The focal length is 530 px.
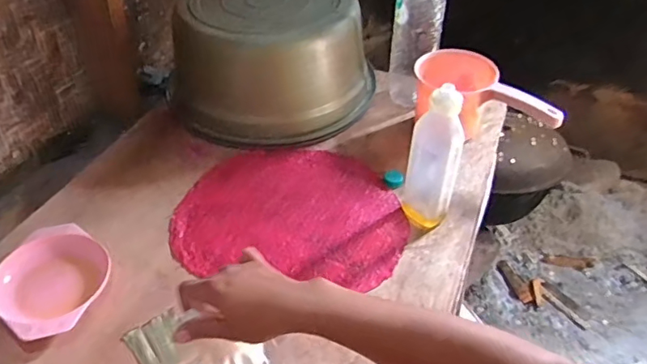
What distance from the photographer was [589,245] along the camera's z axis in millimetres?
2038

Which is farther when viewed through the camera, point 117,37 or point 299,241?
point 117,37

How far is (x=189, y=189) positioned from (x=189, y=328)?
0.41 meters

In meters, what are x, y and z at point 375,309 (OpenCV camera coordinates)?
(0.046, 0.113, 0.462)

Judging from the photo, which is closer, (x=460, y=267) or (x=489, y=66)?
(x=460, y=267)

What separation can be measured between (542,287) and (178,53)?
5.128ft

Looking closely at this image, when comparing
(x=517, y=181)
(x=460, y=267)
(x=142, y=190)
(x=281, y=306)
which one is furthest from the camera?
(x=517, y=181)

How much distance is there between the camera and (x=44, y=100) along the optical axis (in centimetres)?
101.2

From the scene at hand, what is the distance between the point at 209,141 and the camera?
965 millimetres

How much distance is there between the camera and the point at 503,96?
869mm

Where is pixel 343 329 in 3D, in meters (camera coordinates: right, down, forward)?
(0.018, 0.132, 0.465)

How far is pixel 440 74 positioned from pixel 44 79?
0.75 metres

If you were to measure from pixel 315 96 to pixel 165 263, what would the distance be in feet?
1.34

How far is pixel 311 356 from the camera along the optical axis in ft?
2.10

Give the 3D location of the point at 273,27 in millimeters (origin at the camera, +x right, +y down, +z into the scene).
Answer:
(-88, -271, 937)

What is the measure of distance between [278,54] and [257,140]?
0.15 metres

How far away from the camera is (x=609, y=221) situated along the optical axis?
2.10 metres

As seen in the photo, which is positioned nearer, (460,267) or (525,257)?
(460,267)

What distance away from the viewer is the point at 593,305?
1.90 meters

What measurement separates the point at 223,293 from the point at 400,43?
2.212 ft

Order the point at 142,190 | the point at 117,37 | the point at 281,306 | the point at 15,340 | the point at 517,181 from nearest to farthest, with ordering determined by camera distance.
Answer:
the point at 281,306
the point at 15,340
the point at 142,190
the point at 117,37
the point at 517,181

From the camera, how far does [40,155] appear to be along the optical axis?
1023 mm

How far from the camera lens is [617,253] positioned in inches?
80.29
